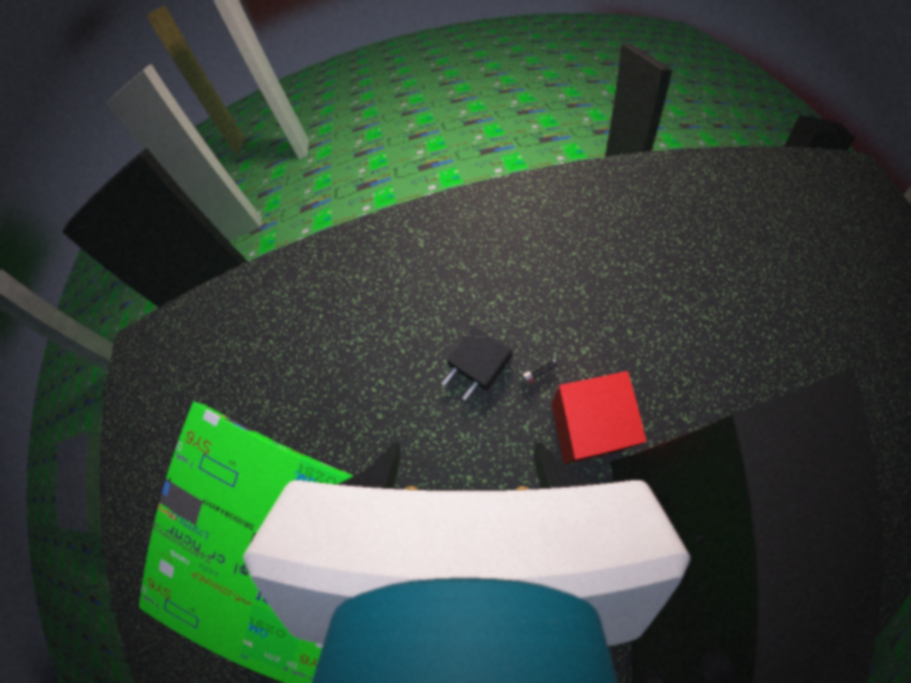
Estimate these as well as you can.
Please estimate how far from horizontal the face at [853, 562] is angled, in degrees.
0
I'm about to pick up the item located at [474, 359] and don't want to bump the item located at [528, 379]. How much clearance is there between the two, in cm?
1.4
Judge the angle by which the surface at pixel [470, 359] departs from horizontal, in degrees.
0
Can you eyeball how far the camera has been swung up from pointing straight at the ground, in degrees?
26
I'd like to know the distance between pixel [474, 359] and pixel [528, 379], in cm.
4.1
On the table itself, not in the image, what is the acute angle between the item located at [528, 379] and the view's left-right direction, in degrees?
26
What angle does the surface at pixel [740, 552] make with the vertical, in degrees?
0
